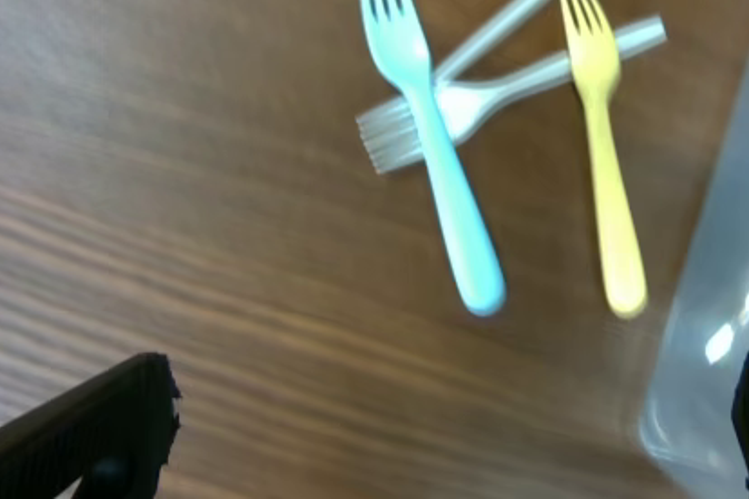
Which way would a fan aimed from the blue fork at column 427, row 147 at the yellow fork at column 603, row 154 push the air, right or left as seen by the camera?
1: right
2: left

1

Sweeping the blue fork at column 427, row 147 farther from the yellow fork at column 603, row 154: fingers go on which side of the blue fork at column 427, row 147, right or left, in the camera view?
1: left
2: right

2

